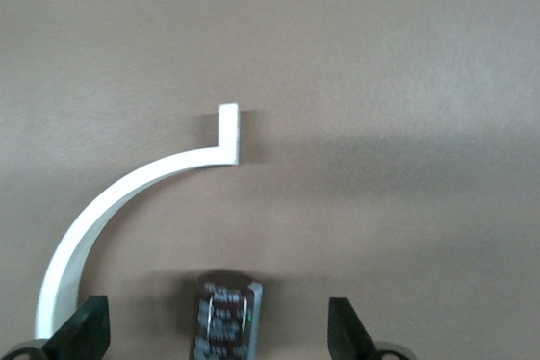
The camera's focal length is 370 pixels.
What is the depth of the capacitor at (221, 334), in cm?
15.9
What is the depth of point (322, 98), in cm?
17.7
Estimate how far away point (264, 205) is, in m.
0.180
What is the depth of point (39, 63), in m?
0.175
